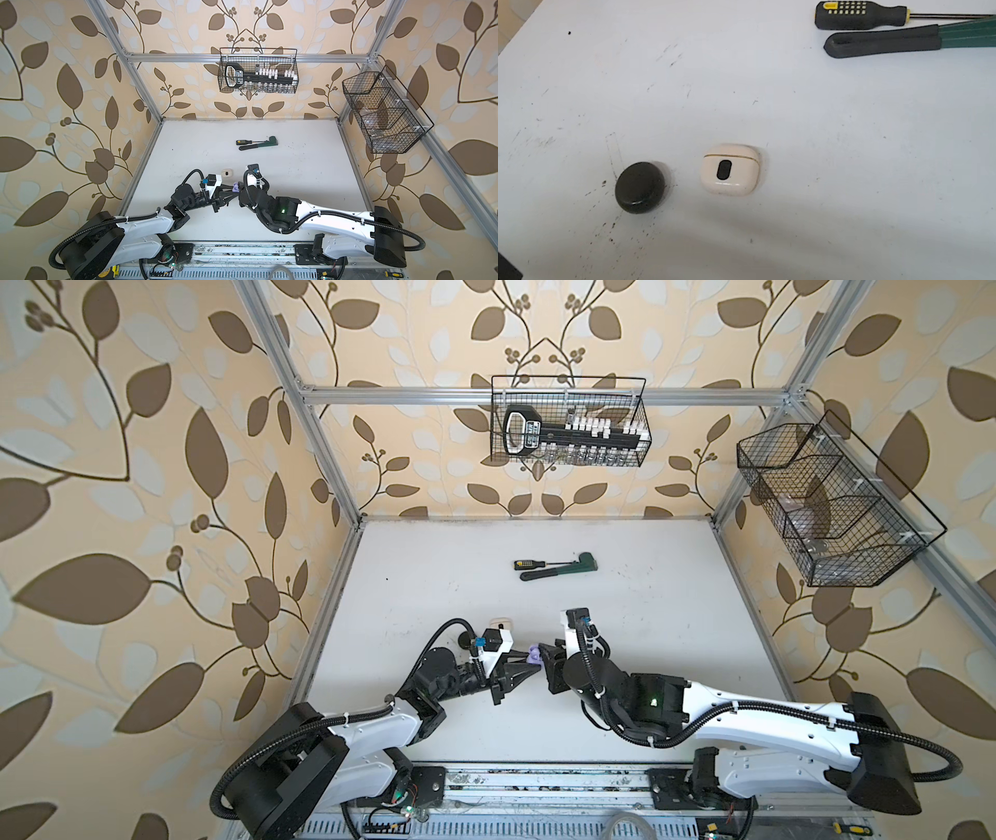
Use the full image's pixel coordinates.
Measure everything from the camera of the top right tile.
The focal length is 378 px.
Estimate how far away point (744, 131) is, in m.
0.38
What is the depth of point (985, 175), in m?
0.30
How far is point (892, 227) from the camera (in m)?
0.29
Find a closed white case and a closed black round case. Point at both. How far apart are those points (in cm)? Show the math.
Closed white case: at (729, 170), depth ~ 33.5 cm
Closed black round case: at (641, 187), depth ~ 35.7 cm
Gap across the image ~ 8.4 cm
Depth gap = 35.7 - 33.5 = 2.2 cm
Distance = sqrt(gap across the image**2 + depth gap**2) = sqrt(8.4**2 + 2.2**2) = 8.7 cm
